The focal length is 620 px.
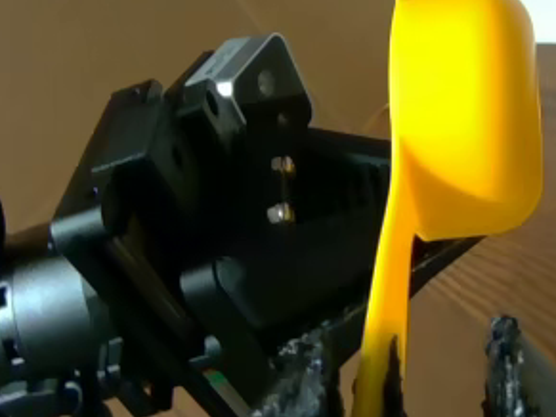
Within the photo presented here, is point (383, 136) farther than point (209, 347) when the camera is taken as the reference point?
Yes

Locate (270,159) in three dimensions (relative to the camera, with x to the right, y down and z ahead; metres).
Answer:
(-0.001, -0.014, 0.174)

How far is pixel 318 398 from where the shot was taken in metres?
0.083

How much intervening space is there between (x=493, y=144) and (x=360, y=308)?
0.061 metres

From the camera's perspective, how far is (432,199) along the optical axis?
0.130 meters

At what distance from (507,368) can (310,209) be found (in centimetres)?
11.4

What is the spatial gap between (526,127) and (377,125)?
2.441 feet

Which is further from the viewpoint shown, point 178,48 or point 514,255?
point 178,48

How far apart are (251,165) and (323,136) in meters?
0.024

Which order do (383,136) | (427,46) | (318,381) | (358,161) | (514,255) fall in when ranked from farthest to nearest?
(383,136)
(514,255)
(358,161)
(427,46)
(318,381)

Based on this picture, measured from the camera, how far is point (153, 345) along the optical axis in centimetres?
15.8

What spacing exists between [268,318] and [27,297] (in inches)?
2.55

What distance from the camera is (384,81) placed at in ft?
2.823

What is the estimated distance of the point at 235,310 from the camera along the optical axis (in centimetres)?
15.2

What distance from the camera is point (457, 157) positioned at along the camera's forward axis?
4.93 inches

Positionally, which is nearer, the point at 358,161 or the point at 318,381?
the point at 318,381

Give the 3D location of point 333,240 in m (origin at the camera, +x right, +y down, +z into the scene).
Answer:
(0.014, 0.008, 0.153)

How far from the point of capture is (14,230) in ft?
2.520

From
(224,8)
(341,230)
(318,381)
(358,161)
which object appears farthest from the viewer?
(224,8)

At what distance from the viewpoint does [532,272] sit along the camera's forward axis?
48.5cm

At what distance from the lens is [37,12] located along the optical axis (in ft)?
2.347

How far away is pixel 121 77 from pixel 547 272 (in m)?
0.526

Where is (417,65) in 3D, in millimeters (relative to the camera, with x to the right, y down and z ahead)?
(30, -30, 127)
